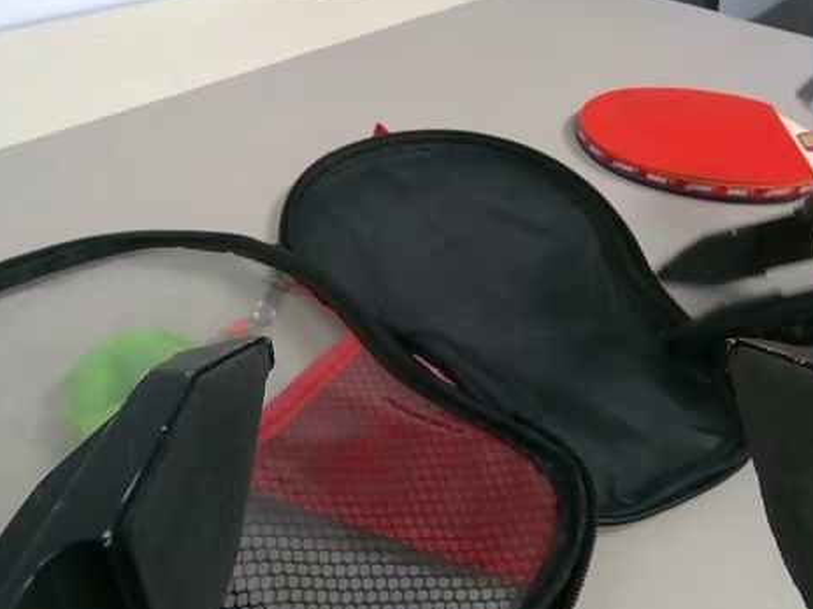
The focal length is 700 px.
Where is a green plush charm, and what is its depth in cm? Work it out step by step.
Position in the image: (102, 378)
Opposite edges: (64, 414), (163, 330)
Span in the image = sqrt((163 - 64)**2 + (414 - 330)**2) = 130 px
Actual span ~ 4.9 cm
Depth = focal length * actual span / span in the image = 700 * 4.9 / 130 = 26.4 cm
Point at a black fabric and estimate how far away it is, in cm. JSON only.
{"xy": [485, 253], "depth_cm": 35.5}
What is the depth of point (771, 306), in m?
0.28
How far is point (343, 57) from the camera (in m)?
0.57
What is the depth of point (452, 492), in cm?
23.4
